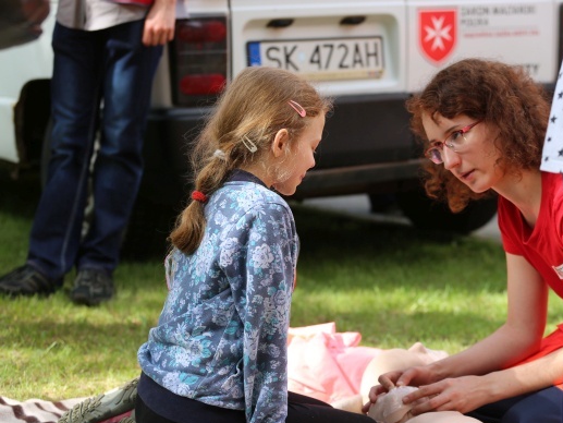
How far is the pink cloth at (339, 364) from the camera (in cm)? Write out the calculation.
Opposite edges: (287, 349), (380, 349)
Physical size ≈ 29.5 cm
Apparent size = 380 − 287 = 93 px
Focal length ≈ 2110 px
Depth = focal length × physical size / apparent size = 2110 × 29.5 / 93 = 669.3 cm
